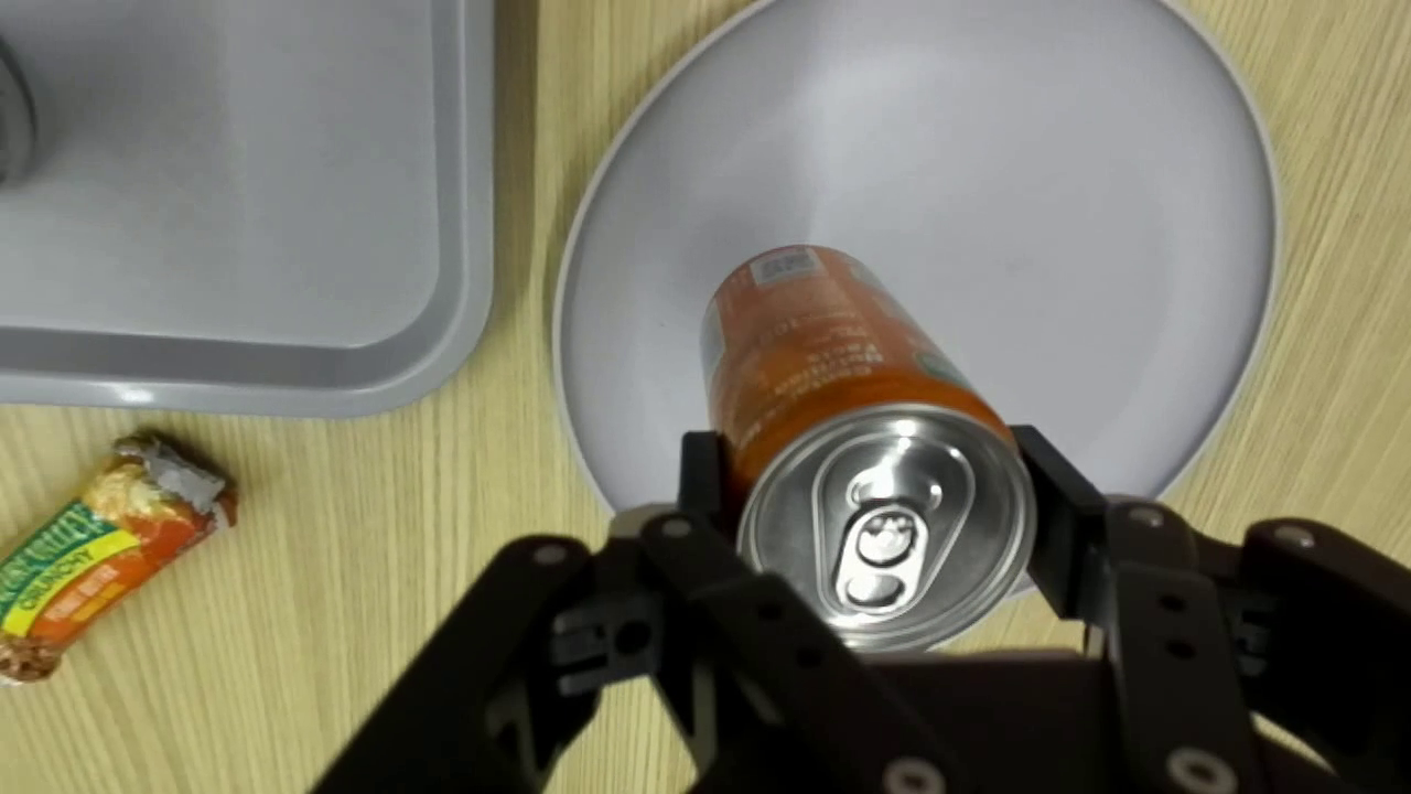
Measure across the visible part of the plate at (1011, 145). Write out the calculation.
True size: about 25.5 cm
Edges: (564, 258), (1277, 240)
Size in the image = sqrt((1277 - 564)^2 + (258 - 240)^2) = 713 px
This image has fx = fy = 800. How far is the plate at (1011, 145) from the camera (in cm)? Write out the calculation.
Distance from the camera = focal length * true size / size in the image = 800 * 25.5 / 713 = 28.6 cm
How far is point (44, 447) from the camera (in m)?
0.29
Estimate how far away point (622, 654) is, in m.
0.12
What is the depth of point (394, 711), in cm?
8.5
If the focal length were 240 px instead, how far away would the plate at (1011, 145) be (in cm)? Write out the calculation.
Distance from the camera = focal length * true size / size in the image = 240 * 25.5 / 713 = 8.6 cm
